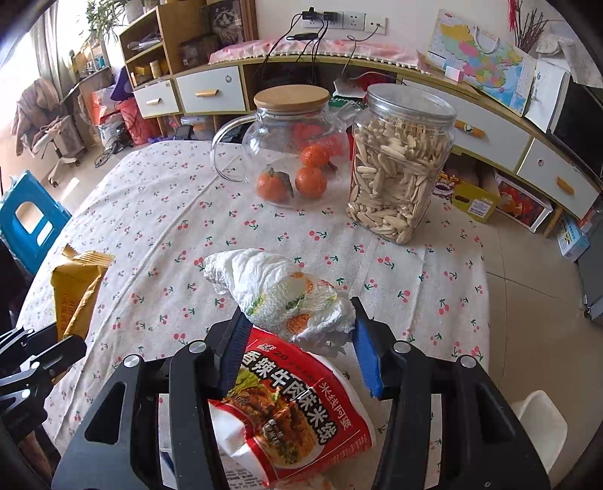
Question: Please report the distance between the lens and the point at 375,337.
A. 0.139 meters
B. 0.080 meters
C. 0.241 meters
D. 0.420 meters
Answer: B

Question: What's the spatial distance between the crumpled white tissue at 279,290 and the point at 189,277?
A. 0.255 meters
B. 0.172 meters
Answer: B

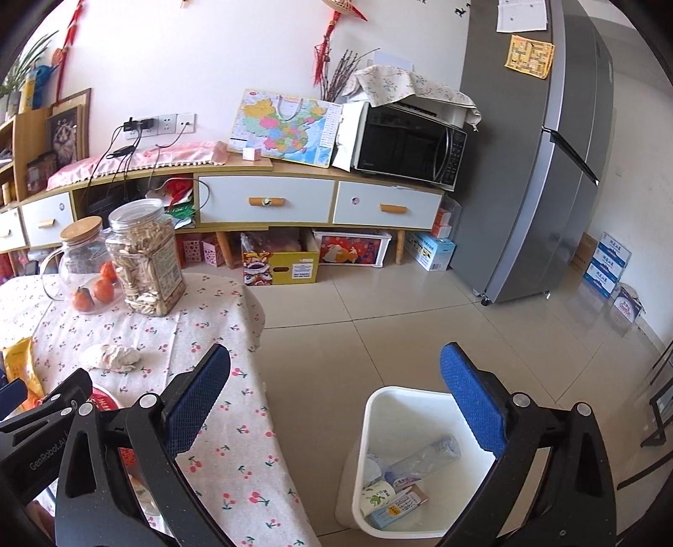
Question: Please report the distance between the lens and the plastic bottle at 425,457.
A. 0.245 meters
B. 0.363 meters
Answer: B

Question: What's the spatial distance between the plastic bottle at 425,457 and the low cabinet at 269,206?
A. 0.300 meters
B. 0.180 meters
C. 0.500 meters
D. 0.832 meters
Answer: D

